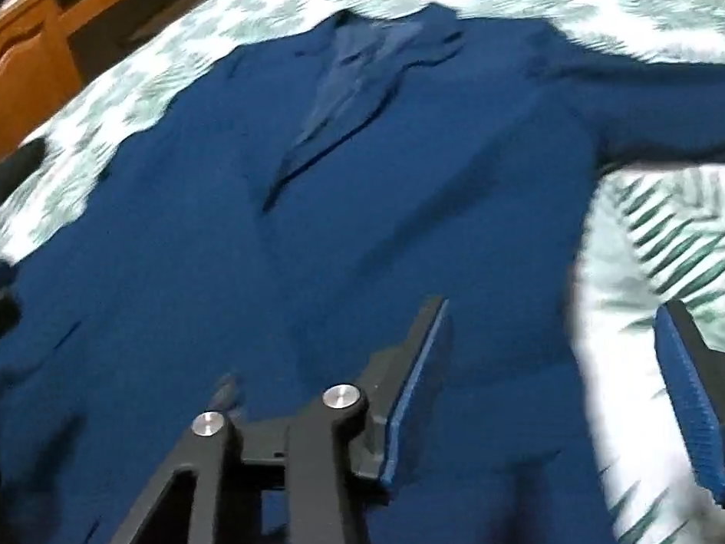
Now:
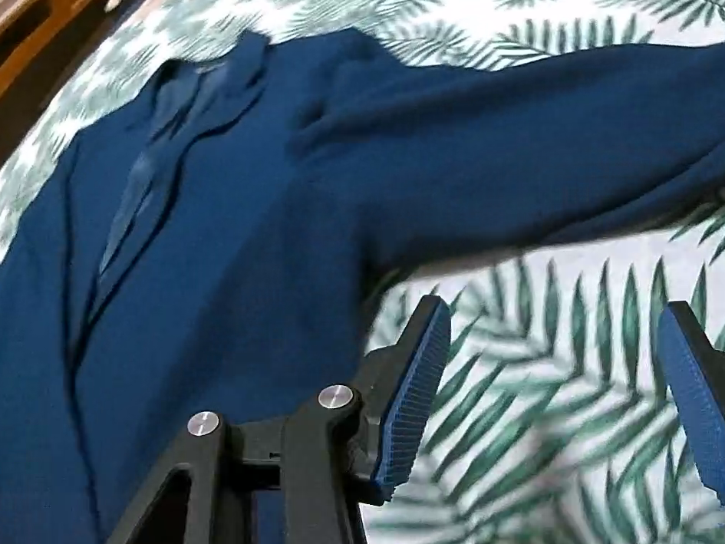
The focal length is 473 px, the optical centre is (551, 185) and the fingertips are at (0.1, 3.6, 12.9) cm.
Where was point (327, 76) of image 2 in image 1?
[539, 43]
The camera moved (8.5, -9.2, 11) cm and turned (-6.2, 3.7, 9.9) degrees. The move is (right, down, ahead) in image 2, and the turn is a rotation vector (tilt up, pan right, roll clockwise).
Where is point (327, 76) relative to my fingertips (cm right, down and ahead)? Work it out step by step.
Same point in image 1: (539, 43)
Lens distortion: too large to triangulate
Estimated depth ≈ 28.3 cm
Right of the camera ≈ -14.9 cm
Down from the camera ≈ -7.3 cm
From the fingertips = (right, down, depth) - fingertips = (-14.9, -7.3, 28.3) - (0.1, 3.6, 12.9) = (-15.0, -10.9, 15.4) cm
Between the fingers? no
